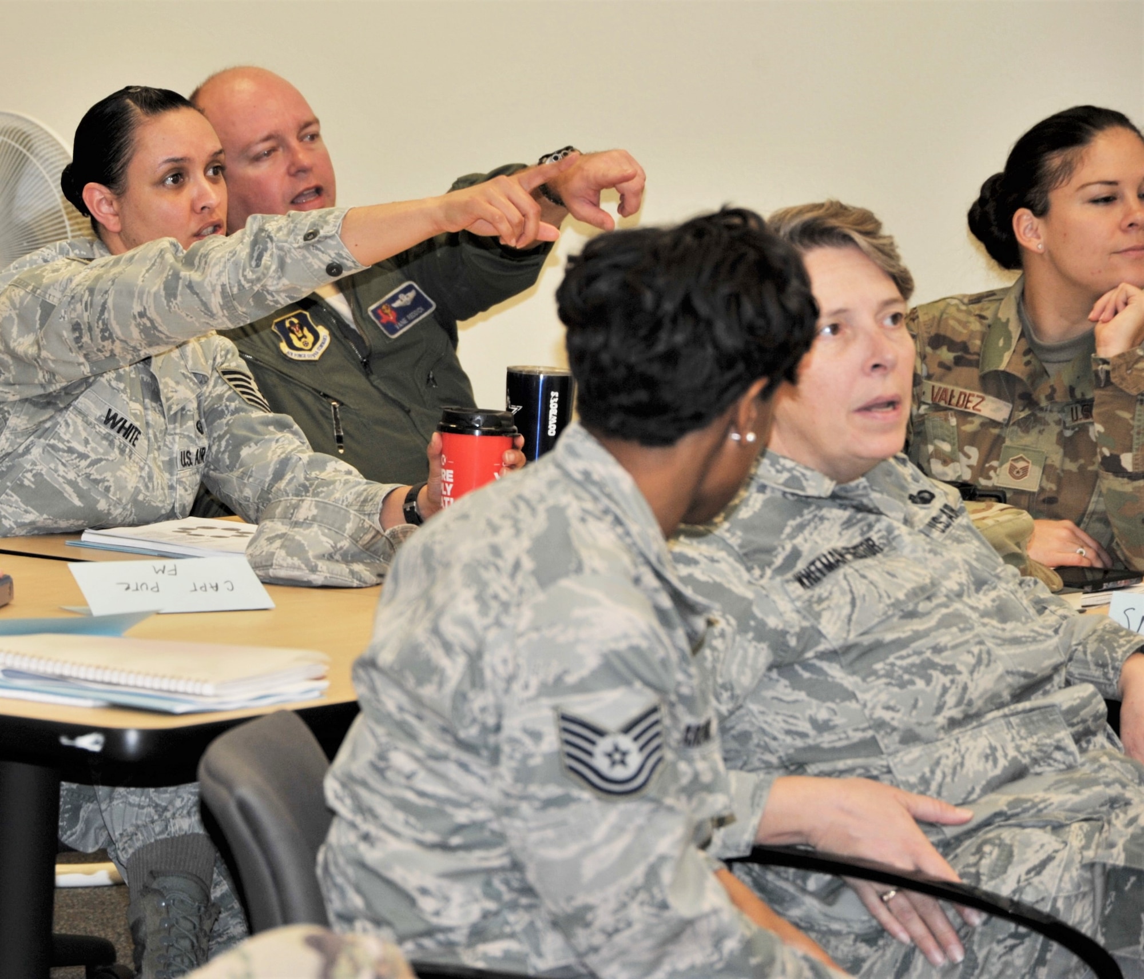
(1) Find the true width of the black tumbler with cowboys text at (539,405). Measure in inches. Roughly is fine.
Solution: 3 inches
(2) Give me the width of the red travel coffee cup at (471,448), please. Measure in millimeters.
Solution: 85 millimeters
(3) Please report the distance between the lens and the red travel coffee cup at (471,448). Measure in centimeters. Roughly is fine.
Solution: 219 centimeters
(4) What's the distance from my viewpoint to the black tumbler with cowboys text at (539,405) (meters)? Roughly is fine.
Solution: 2.46 meters
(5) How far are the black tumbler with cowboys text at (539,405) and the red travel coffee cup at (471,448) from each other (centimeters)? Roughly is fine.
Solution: 29 centimeters
